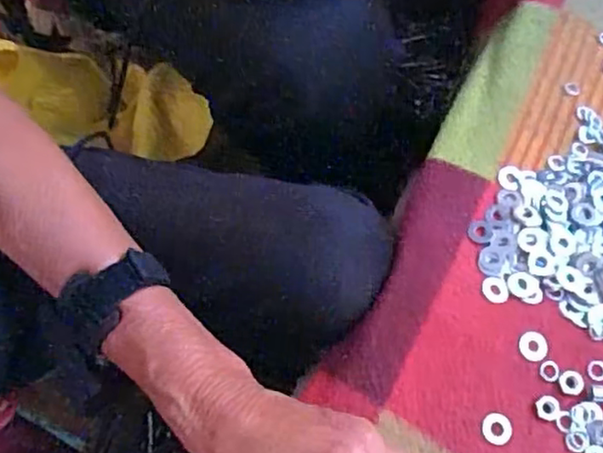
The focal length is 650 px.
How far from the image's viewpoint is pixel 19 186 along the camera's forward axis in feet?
1.125

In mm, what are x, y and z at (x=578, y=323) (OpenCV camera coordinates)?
(175, 61, 409)

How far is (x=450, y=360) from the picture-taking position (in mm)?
392

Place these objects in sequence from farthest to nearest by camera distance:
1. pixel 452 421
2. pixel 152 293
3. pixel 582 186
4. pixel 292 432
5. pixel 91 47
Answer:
pixel 91 47 > pixel 582 186 > pixel 452 421 > pixel 152 293 > pixel 292 432

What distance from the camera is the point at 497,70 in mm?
495

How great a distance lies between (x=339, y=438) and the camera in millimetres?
288

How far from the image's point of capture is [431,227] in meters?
0.433

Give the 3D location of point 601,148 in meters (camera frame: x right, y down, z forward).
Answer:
(0.213, -0.055, 0.460)

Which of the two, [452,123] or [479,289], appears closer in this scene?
[479,289]

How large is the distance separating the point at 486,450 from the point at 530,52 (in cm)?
29.8

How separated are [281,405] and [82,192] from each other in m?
0.160

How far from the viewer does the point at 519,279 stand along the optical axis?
0.417 meters

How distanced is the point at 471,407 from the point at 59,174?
27.2cm

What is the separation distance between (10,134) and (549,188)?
1.118 feet

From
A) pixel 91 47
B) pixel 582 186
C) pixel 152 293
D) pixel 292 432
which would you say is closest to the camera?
pixel 292 432

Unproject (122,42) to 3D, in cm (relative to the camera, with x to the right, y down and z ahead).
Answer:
(-20.9, -21.4, 74.8)

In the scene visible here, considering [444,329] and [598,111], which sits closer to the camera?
[444,329]

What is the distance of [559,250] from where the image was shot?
422 millimetres

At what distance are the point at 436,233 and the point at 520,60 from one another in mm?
166

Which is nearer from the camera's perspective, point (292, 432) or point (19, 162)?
point (292, 432)

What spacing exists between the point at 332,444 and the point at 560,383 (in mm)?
179

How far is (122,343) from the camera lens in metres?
0.329

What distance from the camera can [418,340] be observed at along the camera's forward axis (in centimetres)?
39.7
